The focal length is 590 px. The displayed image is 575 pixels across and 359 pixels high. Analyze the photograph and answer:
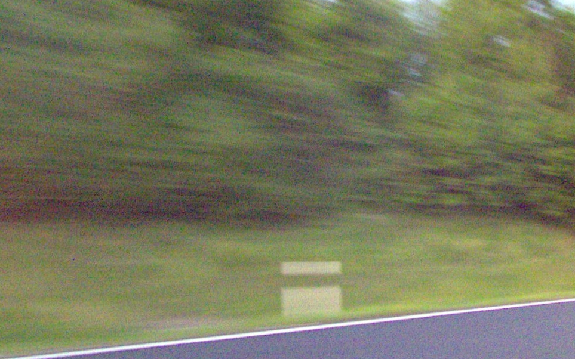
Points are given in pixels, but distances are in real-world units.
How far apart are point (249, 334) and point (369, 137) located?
1190cm

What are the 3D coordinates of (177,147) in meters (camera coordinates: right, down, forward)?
(-2.62, -0.71, 15.39)

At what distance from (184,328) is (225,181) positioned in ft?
20.4

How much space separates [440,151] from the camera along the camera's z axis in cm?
1901

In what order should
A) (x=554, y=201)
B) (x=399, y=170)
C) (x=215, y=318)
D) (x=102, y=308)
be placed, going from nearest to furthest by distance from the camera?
(x=102, y=308) < (x=215, y=318) < (x=399, y=170) < (x=554, y=201)

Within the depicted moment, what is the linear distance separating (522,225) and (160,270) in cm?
1487

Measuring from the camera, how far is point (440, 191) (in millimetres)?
22669

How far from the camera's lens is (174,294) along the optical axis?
1285 cm

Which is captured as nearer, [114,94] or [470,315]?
[470,315]

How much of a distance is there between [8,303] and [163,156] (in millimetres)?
4919

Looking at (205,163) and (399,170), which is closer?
(205,163)

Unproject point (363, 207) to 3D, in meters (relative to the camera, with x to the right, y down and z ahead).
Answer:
(2.48, 0.87, 19.11)

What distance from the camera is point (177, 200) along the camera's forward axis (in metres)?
15.2

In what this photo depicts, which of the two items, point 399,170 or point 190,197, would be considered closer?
point 190,197

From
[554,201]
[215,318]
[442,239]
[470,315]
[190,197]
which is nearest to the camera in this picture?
[470,315]

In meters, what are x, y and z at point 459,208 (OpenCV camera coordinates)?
(6.49, 1.02, 21.76)

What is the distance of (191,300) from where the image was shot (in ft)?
41.7

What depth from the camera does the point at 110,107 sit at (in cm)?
1452

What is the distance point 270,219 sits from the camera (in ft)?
54.9

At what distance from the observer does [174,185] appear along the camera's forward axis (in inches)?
588

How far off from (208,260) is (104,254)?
2157 mm

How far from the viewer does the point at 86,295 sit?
12.0 m

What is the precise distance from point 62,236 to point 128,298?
2276 mm
